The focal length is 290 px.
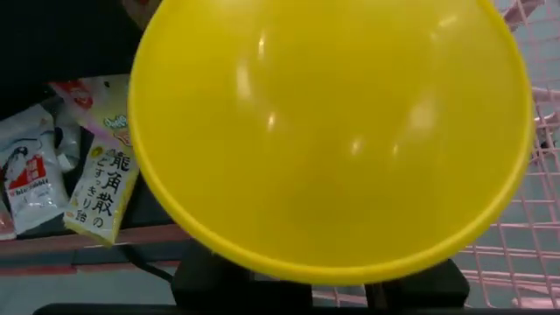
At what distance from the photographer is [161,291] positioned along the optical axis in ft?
3.062

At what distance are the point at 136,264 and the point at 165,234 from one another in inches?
22.05

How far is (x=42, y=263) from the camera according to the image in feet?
3.413

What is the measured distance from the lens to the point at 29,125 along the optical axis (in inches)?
21.41

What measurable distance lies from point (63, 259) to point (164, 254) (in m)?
0.419

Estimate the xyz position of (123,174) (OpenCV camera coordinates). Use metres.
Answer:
(-0.255, 0.026, 0.471)

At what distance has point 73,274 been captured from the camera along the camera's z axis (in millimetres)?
1054

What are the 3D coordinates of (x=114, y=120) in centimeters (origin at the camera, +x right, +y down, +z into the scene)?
(-18.8, -4.4, 32.8)

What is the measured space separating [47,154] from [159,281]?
59.6 centimetres

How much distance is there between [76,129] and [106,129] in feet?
0.940

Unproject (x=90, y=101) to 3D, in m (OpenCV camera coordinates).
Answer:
(-0.214, -0.066, 0.325)

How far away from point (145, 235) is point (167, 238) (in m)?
0.036

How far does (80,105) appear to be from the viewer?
0.337 metres

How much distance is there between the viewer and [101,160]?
0.494m

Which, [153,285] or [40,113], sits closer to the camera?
[40,113]

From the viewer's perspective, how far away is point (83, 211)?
0.475 metres

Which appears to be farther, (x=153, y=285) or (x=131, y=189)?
(x=153, y=285)

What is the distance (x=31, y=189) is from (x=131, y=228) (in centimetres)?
22.2

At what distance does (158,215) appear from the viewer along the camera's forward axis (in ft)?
1.506

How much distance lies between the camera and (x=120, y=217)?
0.457 meters

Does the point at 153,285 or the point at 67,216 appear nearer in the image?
the point at 67,216
